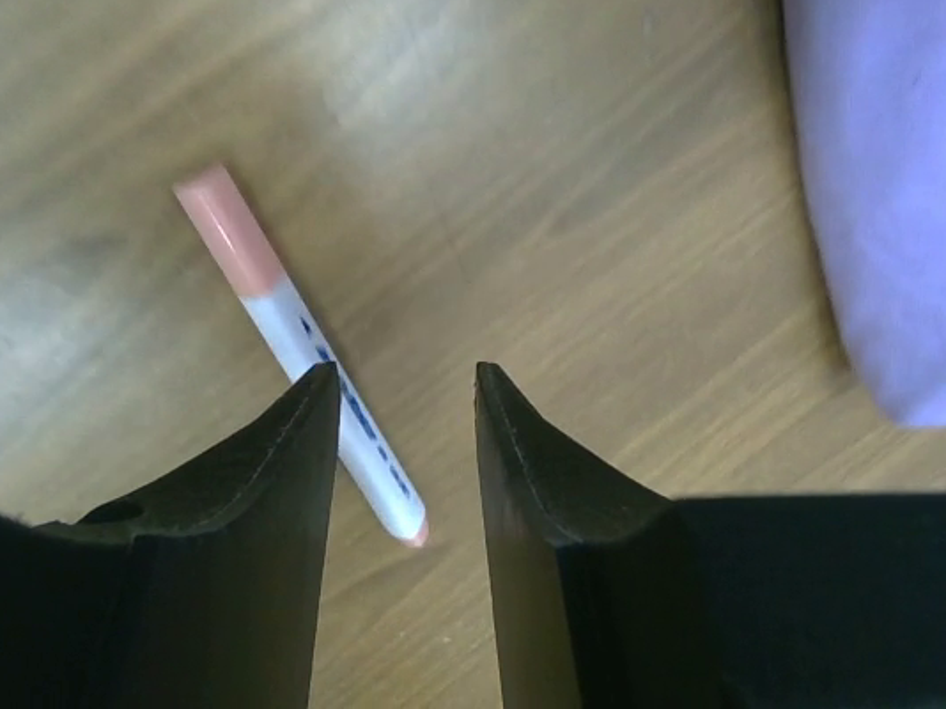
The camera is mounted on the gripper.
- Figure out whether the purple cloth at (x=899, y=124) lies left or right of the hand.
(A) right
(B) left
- (A) right
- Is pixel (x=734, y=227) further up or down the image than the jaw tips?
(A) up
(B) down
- (A) up
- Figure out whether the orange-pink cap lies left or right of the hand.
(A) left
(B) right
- (A) left
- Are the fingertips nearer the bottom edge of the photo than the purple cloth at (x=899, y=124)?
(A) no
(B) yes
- (B) yes
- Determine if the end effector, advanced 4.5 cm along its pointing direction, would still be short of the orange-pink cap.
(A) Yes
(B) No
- (B) No
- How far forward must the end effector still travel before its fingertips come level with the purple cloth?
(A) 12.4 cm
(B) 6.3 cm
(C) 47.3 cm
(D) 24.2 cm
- (B) 6.3 cm
